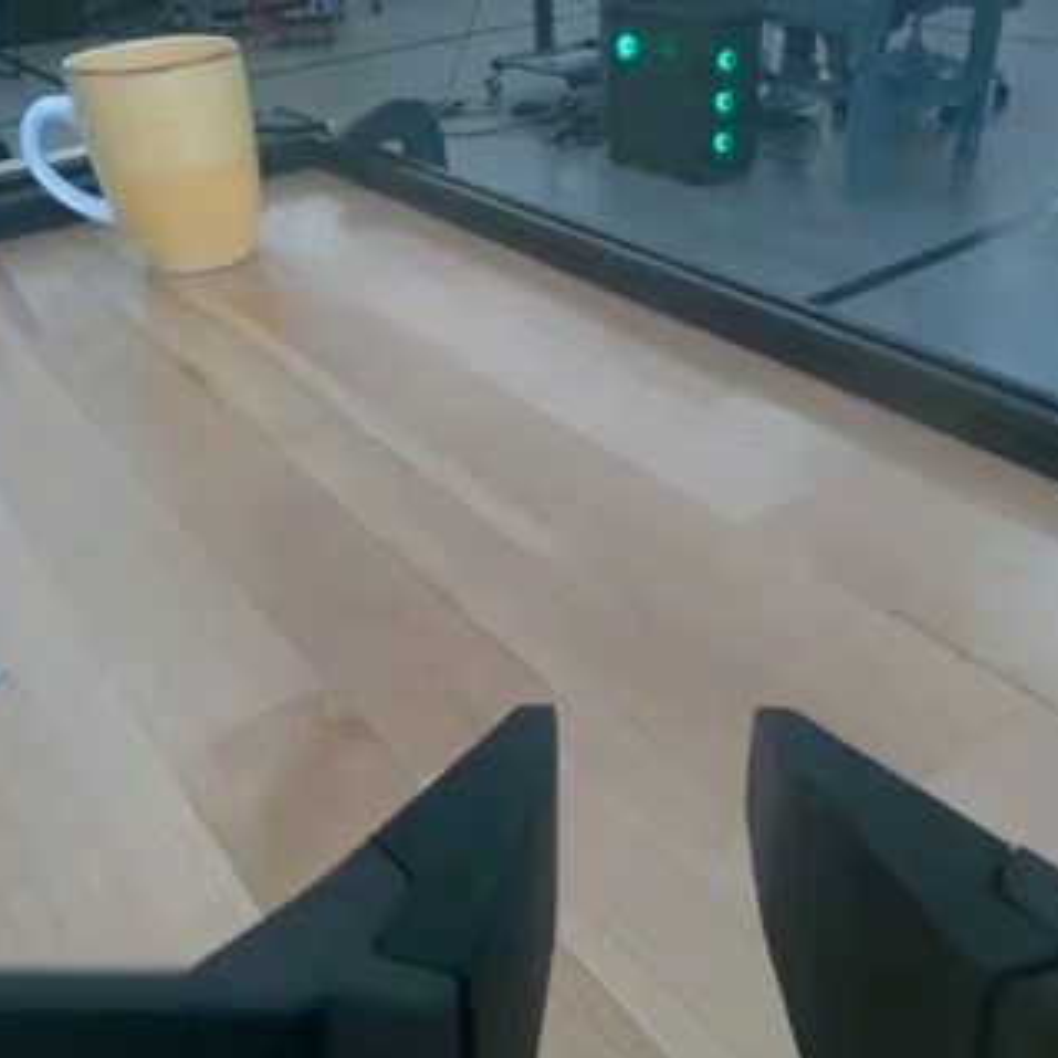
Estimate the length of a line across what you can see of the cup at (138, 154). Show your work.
Actual span: about 11.8 cm
Edges: (21, 154), (253, 154)
Apparent span = 253 - 21 = 232 px
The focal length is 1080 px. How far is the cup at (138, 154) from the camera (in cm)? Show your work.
Depth = focal length * actual span / apparent span = 1080 * 11.8 / 232 = 54.9 cm
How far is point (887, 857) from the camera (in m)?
0.073
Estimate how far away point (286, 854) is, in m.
0.256
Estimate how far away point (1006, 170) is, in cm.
333.5
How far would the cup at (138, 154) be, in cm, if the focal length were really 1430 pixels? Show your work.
Depth = focal length * actual span / apparent span = 1430 * 11.8 / 232 = 72.7 cm
